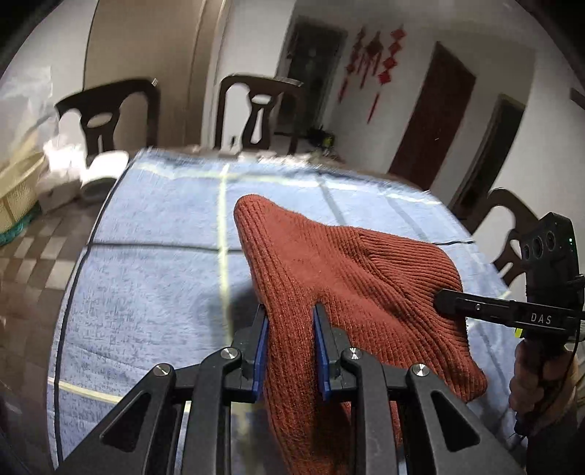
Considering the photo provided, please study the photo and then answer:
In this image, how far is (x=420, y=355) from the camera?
4.56 inches

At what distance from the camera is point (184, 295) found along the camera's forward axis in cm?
17.8

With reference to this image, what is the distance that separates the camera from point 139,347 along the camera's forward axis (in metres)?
0.132

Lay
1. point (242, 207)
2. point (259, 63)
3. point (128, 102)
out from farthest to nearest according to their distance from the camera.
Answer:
1. point (259, 63)
2. point (128, 102)
3. point (242, 207)

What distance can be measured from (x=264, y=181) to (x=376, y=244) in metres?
0.231

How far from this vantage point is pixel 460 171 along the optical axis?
206.8 centimetres

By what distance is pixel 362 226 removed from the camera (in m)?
0.321

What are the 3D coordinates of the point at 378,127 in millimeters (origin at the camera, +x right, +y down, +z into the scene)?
(990, -1366, 2087)

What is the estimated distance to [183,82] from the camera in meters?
0.638

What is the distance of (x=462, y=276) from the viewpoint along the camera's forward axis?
0.288 meters

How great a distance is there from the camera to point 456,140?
198.5cm

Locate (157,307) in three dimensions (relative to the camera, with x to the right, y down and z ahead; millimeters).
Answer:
(-110, 48, 161)

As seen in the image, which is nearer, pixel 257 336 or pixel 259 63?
pixel 257 336

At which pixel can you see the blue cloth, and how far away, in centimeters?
[153, 263], 19.0 centimeters

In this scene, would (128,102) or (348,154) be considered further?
(348,154)

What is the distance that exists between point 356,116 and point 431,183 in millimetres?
1351

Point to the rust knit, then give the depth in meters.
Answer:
(328, 263), 0.159 meters

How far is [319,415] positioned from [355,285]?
8.6 centimetres

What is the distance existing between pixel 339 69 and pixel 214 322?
3602 millimetres
